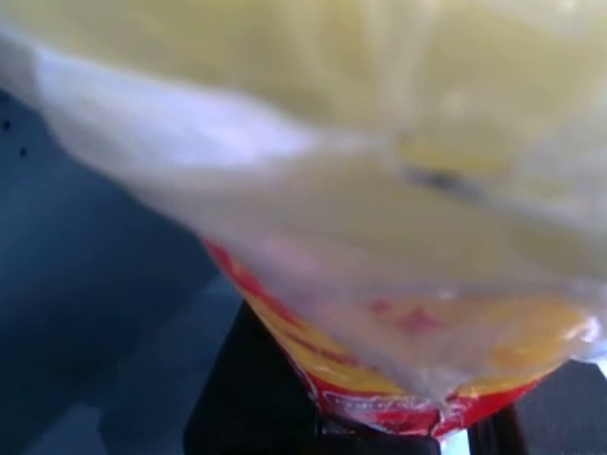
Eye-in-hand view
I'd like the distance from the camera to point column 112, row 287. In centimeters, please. 30.3 cm.
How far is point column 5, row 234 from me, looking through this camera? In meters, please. 0.316 m.
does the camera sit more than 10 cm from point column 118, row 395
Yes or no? Yes.
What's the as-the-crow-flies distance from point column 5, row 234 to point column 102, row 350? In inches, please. 4.0 in.
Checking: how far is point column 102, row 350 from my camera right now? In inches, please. 11.0 in.
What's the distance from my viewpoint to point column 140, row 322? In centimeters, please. 29.2 cm.
